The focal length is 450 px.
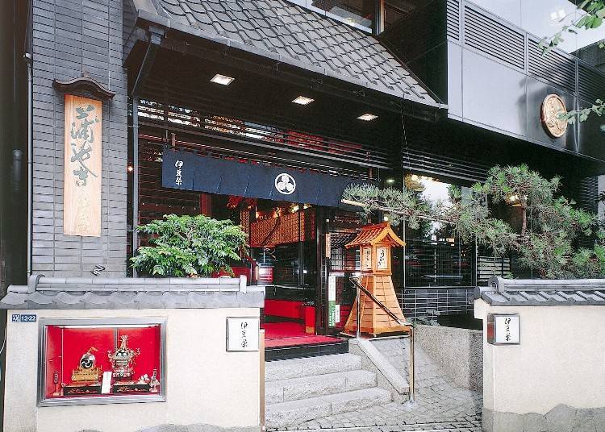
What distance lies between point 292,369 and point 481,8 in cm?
1011

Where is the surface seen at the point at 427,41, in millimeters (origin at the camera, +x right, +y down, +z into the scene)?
(3100, -4344, 11117)

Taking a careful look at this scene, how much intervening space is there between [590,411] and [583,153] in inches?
371

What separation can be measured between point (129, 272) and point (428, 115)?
723 cm

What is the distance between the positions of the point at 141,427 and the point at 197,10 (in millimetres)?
6603

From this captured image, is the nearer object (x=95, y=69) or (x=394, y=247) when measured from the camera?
(x=95, y=69)

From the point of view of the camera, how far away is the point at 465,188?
12.7 m

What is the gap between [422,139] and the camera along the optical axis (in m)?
11.6

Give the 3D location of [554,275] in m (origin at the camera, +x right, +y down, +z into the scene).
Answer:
(4.98, 1.17, 8.82)

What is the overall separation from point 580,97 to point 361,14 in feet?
24.7

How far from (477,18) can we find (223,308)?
33.7 ft

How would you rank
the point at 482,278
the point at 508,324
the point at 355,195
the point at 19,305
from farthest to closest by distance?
the point at 482,278 > the point at 355,195 > the point at 508,324 > the point at 19,305

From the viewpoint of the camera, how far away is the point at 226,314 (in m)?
5.45

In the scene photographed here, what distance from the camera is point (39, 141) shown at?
273 inches

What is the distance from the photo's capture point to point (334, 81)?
27.8 feet

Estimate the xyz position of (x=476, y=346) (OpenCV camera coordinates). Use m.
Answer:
(3.35, 2.51, 8.62)

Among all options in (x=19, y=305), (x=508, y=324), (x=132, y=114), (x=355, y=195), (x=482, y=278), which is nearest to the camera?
(x=19, y=305)

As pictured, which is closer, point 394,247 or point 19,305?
point 19,305

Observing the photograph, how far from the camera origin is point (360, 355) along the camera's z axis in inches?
341

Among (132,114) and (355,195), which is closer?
(132,114)

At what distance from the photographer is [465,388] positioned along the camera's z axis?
28.4 feet

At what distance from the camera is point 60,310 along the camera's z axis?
5.02 meters

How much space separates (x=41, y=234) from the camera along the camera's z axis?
6.91 meters
